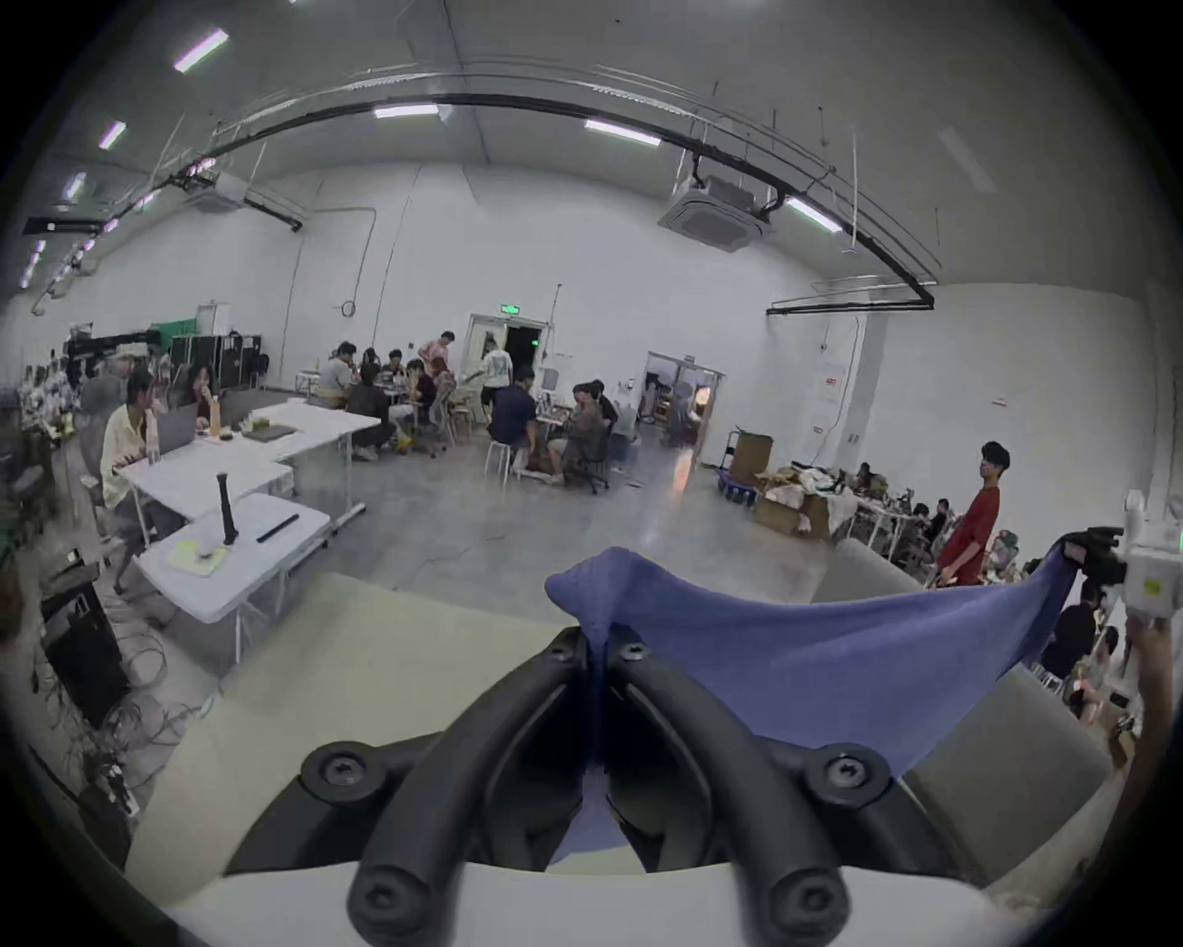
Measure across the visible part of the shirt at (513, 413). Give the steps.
Physical span ≈ 61.1 cm
Edges: (508, 444), (519, 386)
Apparent span = √((519 - 508)² + (444 - 386)²) = 59 px
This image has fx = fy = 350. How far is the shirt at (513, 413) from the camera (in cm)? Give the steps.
Distance = focal length · physical span / apparent span = 350 · 61.1 / 59 = 362.5 cm
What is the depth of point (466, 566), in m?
2.181
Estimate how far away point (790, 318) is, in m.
6.572
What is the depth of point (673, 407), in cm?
702.6
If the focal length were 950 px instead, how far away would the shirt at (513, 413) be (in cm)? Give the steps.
Distance = focal length · physical span / apparent span = 950 · 61.1 / 59 = 983.8 cm
